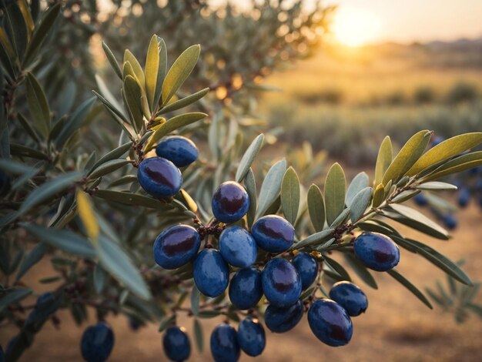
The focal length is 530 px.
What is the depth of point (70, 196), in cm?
24.4
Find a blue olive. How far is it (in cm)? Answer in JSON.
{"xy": [211, 273], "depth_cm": 23.6}
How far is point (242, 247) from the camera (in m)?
0.233
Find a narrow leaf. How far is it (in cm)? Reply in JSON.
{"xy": [334, 192], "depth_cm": 26.3}
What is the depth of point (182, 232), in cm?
23.8
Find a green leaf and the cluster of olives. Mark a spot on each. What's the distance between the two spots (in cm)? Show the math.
Green leaf: pixel (131, 199), depth ≈ 23.9 cm
Cluster of olives: pixel (264, 281), depth ≈ 24.1 cm
Gap across the image ≈ 7.1 cm
Depth gap = 24.1 - 23.9 = 0.2 cm
Total distance = √(gap across the image² + depth gap²) = √(7.1² + 0.2²) = 7.1 cm
